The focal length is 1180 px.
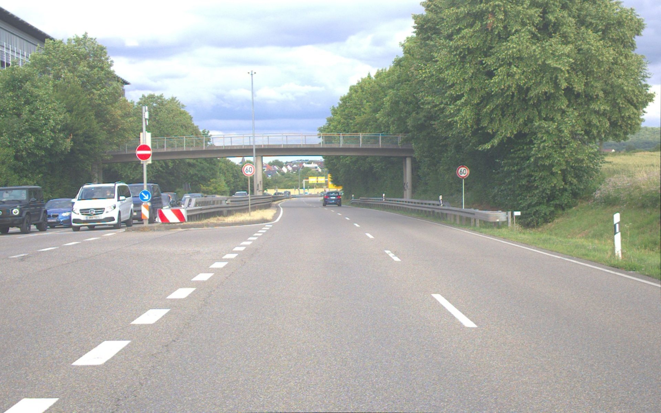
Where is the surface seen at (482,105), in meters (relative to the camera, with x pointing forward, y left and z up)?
(47.75, -6.26, 3.90)

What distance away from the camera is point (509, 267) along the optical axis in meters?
22.8

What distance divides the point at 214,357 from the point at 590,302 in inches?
274

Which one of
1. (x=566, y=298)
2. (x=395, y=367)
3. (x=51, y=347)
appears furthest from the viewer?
(x=566, y=298)

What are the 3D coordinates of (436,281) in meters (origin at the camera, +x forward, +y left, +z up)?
(19.51, -1.78, -1.29)

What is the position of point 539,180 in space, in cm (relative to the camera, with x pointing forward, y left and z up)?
(4858, -870, 90)

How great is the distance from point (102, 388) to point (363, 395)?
6.52ft

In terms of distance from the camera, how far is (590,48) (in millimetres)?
48186

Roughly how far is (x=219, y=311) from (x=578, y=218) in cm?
3275

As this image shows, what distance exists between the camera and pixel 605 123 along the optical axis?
4648 centimetres

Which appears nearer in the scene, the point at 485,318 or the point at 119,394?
the point at 119,394

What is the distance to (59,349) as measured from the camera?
11.2 meters

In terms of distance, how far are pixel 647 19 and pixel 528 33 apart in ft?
19.1

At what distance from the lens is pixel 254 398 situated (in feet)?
28.2

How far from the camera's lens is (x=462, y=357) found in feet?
35.1

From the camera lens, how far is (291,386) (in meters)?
9.06

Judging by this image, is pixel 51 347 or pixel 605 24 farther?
pixel 605 24

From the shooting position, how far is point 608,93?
46681 mm

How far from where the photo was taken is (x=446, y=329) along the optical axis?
41.9ft

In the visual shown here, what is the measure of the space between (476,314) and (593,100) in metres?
34.6

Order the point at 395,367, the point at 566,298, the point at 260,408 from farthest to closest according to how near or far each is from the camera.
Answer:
the point at 566,298 → the point at 395,367 → the point at 260,408

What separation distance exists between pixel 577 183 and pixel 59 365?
126 feet
